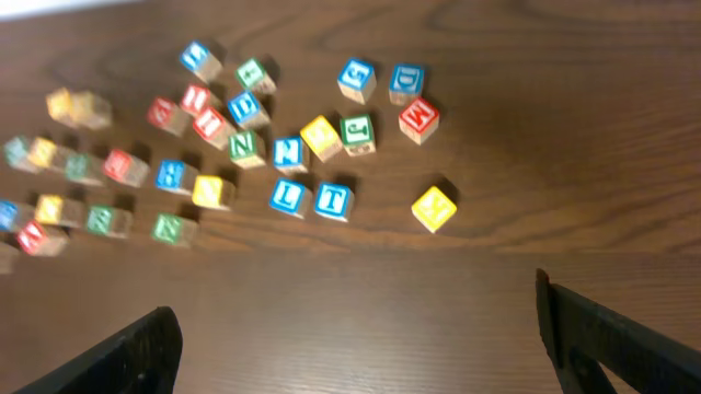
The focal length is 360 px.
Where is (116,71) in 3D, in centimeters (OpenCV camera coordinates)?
(-31.1, -16.7, 47.4)

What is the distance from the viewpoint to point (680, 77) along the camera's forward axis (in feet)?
1.099

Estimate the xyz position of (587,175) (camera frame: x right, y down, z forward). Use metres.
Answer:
(0.227, -0.019, 0.333)

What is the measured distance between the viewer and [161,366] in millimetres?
88

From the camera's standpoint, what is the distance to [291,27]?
1.417ft

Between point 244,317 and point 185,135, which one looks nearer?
point 244,317

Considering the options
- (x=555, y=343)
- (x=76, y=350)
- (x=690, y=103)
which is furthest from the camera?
(x=76, y=350)

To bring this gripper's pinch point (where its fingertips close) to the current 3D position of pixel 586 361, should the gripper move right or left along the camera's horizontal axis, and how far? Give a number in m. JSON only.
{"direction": "right", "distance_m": 0.055}

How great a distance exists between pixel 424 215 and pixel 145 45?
0.433 meters

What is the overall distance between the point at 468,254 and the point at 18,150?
0.546 meters

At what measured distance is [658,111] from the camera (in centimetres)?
33.3

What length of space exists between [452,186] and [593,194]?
127 millimetres

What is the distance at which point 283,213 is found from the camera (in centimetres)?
38.4

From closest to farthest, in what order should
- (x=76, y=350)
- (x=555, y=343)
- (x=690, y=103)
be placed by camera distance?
1. (x=555, y=343)
2. (x=690, y=103)
3. (x=76, y=350)

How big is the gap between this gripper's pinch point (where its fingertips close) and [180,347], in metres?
0.047

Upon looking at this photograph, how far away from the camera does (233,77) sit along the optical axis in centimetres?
43.3

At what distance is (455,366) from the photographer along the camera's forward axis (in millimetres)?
321

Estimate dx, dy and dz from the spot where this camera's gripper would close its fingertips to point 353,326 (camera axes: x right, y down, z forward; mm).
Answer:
(6, 93, 251)

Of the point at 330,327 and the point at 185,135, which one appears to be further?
the point at 185,135

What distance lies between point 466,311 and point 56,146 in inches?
19.94

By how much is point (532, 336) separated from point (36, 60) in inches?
28.30

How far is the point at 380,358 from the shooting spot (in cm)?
33.5

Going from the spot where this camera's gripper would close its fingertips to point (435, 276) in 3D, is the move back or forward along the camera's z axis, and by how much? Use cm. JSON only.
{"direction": "forward", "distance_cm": 24.6}

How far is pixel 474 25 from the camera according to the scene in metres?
0.386

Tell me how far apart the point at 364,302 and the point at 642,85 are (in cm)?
34.2

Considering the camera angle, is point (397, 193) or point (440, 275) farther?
point (397, 193)

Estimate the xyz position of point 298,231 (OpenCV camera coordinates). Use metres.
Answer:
(-0.052, 0.038, 0.377)
